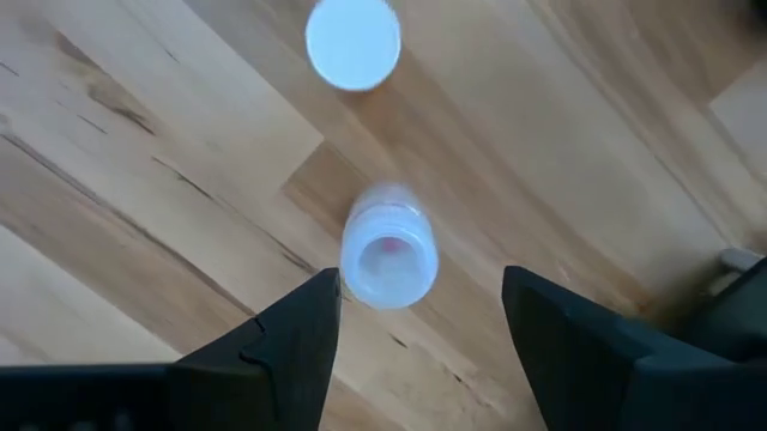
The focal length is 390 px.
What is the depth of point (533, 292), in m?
0.09
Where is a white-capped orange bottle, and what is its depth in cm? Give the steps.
Pixel: (354, 42)
Edges: (306, 46), (400, 46)
Span in pixels = 400 − 306 = 94 px
Real span ≈ 2.6 cm
Distance from the camera = focal length × real span ÷ span in pixels = 390 × 2.6 ÷ 94 = 10.8 cm
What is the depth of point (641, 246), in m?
0.19
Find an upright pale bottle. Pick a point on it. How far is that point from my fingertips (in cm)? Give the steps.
Where the fingertips would meet: pixel (429, 282), depth ≈ 10.9 cm
Upright pale bottle: pixel (386, 256), depth ≈ 12.4 cm
Forward = object depth − fingertip depth = 12.4 − 10.9 = 1.5 cm
Right of the fingertips ≈ -1.2 cm
Down from the fingertips ≈ -0.6 cm
Distance = √(forward² + right² + down²) = √(1.5² + (-1.2)² + (-0.6)²) = 2.0 cm
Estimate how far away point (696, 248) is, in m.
0.20
